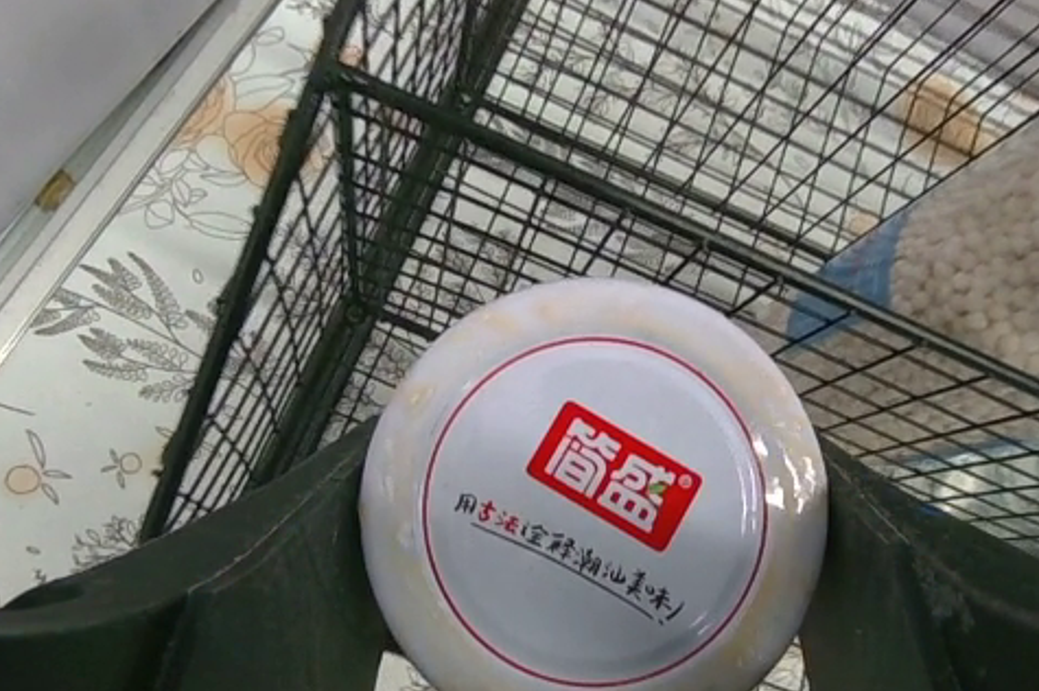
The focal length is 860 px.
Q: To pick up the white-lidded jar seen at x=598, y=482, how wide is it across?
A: 60 millimeters.
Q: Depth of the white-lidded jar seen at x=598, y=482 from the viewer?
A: 110 millimeters.
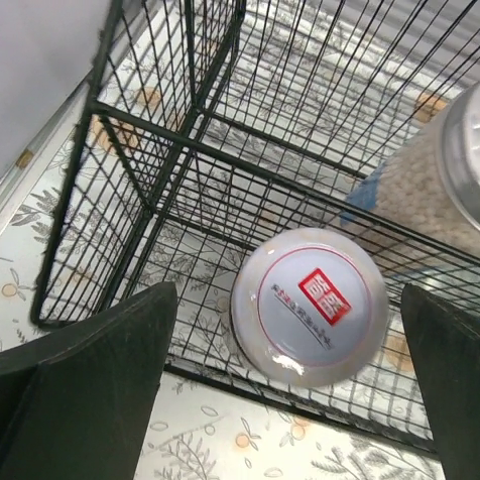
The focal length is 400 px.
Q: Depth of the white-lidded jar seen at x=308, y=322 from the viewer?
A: 145 millimeters.
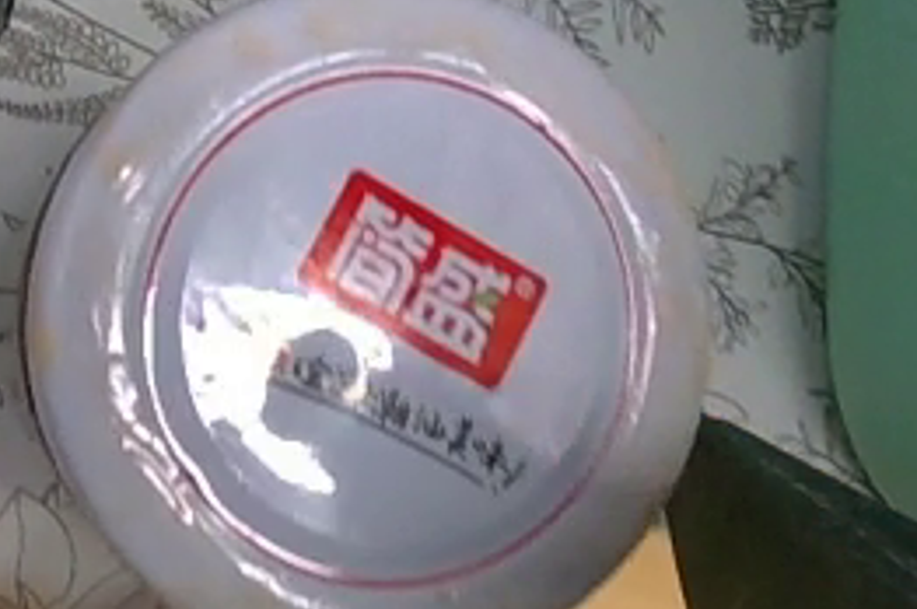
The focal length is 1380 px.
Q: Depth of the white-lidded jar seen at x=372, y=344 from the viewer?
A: 116 millimeters.
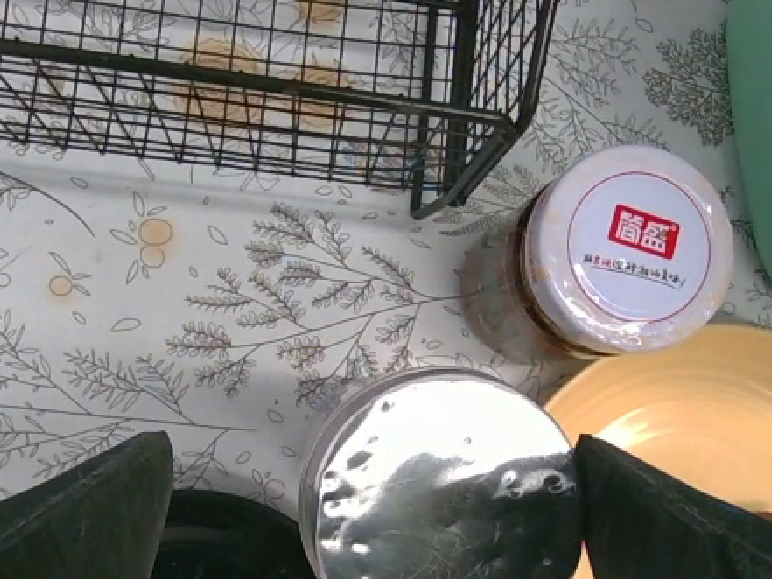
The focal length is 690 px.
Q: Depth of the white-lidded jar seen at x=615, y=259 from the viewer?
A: 196 millimeters.
